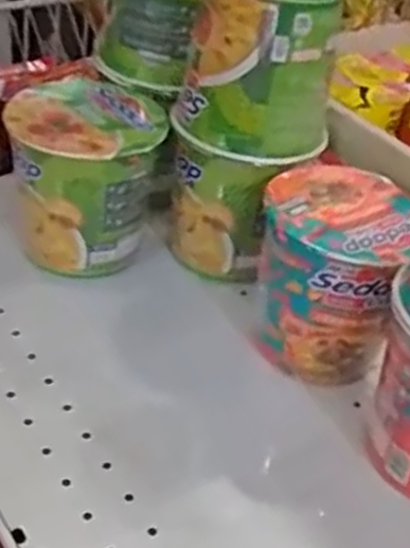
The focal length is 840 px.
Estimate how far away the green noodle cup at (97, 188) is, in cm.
58.9
